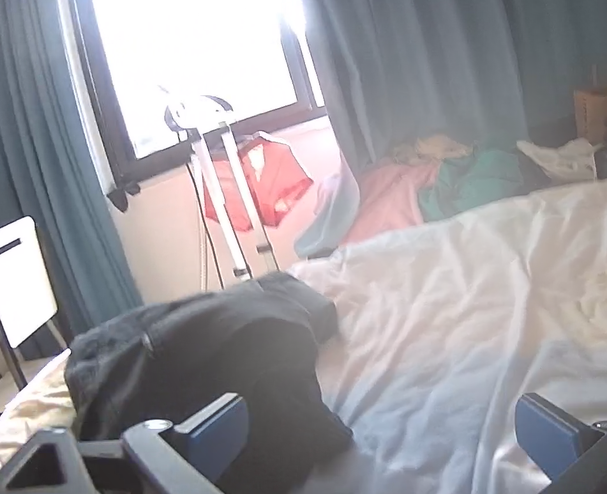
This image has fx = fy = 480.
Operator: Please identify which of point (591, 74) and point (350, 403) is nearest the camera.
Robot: Point (350, 403), by the look of it.
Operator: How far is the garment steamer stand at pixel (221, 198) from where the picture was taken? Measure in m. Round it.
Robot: 1.4 metres.
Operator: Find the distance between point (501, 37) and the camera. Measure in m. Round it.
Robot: 1.6 metres, roughly.
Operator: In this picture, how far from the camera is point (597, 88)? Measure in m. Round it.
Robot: The depth is 1.5 metres.
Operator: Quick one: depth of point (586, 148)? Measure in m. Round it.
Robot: Roughly 1.5 metres.
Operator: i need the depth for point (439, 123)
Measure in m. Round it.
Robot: 1.7 metres from the camera.
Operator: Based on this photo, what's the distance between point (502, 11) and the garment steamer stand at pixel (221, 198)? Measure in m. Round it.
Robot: Roughly 1.2 metres in a straight line.
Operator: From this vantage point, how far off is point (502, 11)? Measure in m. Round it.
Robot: 1.6 metres or so.
